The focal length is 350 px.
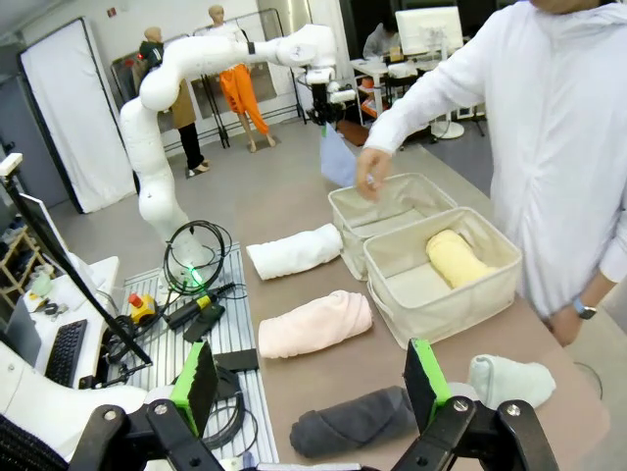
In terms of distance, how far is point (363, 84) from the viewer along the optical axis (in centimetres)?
335.1

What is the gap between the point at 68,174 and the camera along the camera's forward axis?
3.42 metres

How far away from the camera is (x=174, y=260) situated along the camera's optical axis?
43.31 inches

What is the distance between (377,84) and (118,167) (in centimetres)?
296.7

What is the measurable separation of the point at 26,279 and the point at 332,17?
14.227 ft

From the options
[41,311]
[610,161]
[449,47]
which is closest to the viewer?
[610,161]

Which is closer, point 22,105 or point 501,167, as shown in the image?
point 501,167

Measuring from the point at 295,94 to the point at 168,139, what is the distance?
1.67 meters

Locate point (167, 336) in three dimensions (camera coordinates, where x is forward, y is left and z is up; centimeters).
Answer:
(101.9, 45.7, -28.5)

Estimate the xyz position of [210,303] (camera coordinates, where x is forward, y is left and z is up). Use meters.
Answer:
(1.070, 0.324, -0.185)

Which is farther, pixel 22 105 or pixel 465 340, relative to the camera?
pixel 22 105

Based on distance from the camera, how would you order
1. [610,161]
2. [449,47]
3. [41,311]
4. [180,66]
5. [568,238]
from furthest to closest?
[449,47]
[41,311]
[180,66]
[568,238]
[610,161]

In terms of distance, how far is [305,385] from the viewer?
663mm

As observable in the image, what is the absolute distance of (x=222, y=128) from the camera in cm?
406.5

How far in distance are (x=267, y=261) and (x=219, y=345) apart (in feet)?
0.99

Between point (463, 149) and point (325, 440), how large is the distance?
10.262ft

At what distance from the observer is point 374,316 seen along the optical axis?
763 millimetres

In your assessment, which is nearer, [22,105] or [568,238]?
[568,238]

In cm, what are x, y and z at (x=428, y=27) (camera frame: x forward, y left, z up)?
(271.5, -105.0, 197.5)

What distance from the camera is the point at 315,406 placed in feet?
2.04

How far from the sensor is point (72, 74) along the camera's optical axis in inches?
113.73

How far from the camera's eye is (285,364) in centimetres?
71.1

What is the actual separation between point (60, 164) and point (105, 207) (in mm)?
792
